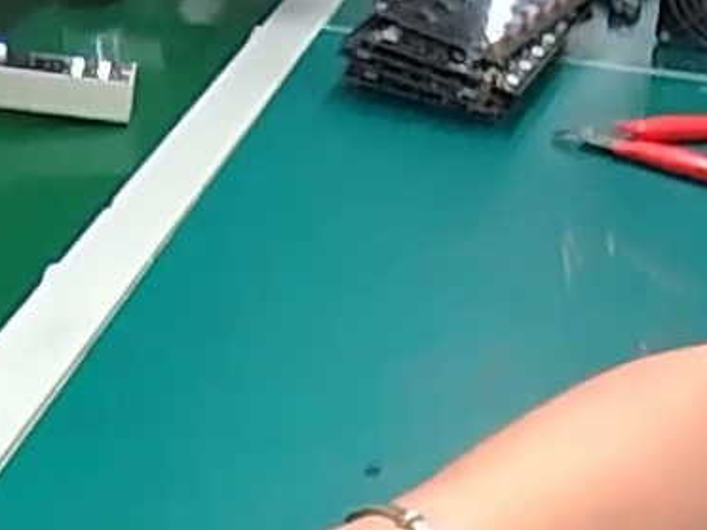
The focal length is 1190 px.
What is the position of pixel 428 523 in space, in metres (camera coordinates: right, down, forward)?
(0.021, 0.075, 0.358)

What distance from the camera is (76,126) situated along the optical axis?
0.70 m

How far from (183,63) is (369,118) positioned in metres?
0.27

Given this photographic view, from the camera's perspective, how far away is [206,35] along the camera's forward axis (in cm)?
92.3

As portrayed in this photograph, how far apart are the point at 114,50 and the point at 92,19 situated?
43 mm

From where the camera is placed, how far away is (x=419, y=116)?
71.9 centimetres

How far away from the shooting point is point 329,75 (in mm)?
741

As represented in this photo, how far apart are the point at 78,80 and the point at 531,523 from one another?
42.6cm

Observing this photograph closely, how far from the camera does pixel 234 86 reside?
0.75 meters

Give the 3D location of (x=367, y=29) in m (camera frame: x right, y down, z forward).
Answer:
(0.008, -0.143, 0.723)

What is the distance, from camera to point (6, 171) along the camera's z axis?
0.70 m

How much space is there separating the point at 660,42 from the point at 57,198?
1.391ft

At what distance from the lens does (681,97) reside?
0.78m

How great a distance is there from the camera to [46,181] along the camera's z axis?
70.6 cm

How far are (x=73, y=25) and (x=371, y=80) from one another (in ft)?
0.88

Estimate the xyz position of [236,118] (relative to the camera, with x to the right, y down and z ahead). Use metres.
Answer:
(-0.072, -0.091, 0.731)

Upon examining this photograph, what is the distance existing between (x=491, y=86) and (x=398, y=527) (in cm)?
40.3

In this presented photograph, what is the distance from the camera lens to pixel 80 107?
27.36 inches
